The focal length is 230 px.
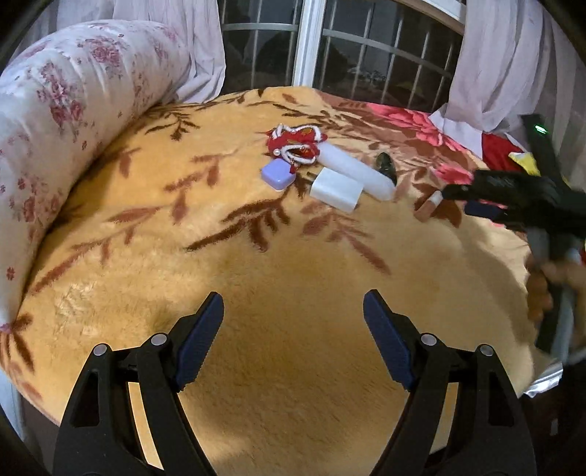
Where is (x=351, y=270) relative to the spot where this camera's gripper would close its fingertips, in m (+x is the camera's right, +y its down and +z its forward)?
(0.043, -0.011, 0.034)

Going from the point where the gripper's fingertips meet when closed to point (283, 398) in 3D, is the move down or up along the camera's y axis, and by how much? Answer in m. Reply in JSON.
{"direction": "down", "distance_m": 0.048}

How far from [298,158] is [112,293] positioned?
221 millimetres

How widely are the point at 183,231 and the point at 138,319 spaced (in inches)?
3.65

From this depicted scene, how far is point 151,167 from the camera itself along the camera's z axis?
235mm

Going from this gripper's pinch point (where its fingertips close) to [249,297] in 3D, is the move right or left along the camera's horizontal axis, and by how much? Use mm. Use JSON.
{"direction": "left", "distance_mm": 28}

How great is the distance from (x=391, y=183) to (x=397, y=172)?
8.7 cm

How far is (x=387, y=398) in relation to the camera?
9.6 cm

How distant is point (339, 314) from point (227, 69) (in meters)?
0.747

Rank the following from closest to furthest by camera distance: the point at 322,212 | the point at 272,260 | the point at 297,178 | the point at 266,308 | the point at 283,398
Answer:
the point at 283,398 < the point at 266,308 < the point at 272,260 < the point at 322,212 < the point at 297,178

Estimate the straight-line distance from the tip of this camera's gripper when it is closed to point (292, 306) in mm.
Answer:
10

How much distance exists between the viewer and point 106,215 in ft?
0.583

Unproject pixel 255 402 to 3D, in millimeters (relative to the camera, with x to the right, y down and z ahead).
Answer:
(-20, 84, 92)

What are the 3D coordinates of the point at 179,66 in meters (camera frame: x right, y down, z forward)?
(-0.276, -0.411, 0.370)

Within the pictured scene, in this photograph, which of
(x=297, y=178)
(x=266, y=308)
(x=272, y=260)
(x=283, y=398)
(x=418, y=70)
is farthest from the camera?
(x=418, y=70)

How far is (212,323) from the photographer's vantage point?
0.308ft

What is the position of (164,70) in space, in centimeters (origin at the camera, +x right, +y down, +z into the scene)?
(-26.3, -34.0, 30.5)

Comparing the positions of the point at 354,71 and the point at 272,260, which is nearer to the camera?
the point at 272,260

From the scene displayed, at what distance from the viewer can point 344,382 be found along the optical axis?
4.07 inches

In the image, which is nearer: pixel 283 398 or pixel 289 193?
pixel 283 398

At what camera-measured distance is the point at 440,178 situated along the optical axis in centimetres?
33.3

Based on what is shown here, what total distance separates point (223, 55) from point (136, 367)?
0.627 m

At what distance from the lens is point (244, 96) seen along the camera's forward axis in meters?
0.463

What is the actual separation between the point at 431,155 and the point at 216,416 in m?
0.541

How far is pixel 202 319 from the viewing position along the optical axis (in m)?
0.086

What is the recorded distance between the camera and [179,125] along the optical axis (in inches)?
13.30

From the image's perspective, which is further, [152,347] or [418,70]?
[418,70]
